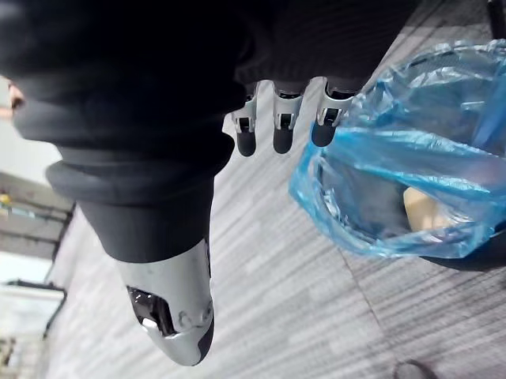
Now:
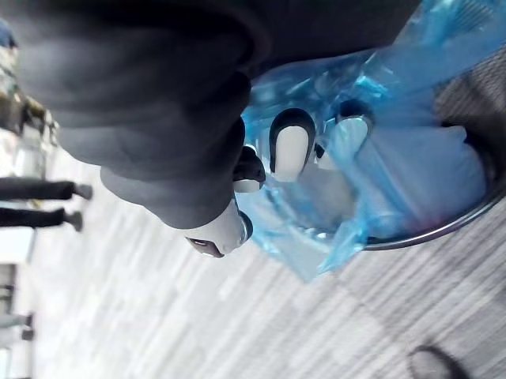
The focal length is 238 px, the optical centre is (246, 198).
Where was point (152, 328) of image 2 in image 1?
hidden
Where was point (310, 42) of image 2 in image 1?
moved
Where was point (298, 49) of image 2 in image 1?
moved
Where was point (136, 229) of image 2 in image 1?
hidden
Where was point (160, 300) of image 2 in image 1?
hidden
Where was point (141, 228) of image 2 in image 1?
hidden
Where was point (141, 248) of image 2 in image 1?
hidden
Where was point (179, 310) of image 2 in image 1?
hidden
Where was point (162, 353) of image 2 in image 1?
hidden
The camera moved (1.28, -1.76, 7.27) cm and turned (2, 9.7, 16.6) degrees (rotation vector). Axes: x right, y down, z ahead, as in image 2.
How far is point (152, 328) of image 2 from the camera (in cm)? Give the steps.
Same point in image 1: hidden, so can't triangulate
Depth ≈ 86.7 cm
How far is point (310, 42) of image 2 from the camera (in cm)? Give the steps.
Same point in image 1: it moved, so can't triangulate
Depth ≈ 8.5 cm
